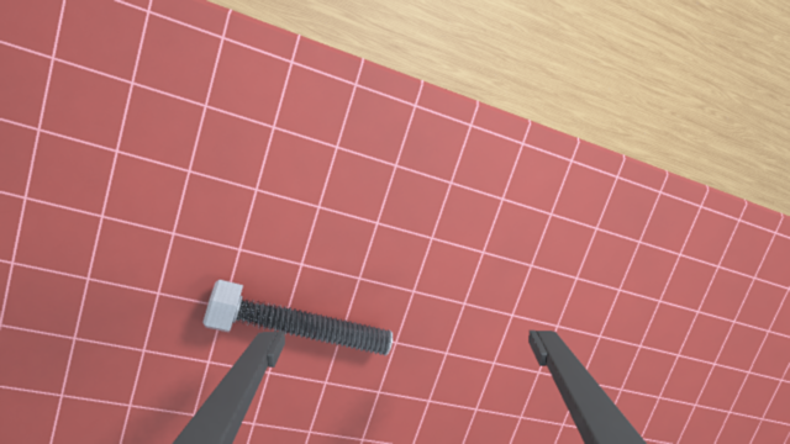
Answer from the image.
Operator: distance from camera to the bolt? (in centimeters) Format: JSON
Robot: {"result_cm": 20.5}
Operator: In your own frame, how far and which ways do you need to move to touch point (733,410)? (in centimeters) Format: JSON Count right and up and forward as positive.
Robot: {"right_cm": 19.7, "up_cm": -10.5, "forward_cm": 9.9}
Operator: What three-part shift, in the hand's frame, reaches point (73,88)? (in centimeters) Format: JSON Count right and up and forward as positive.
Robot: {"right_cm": -12.3, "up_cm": 8.2, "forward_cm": 3.5}
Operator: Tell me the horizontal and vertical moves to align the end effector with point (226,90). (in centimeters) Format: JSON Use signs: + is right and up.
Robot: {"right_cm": -7.1, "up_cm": 8.1}
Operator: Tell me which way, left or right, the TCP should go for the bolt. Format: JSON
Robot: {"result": "left"}
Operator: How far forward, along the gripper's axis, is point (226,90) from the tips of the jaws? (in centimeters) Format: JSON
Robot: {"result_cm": 4.7}
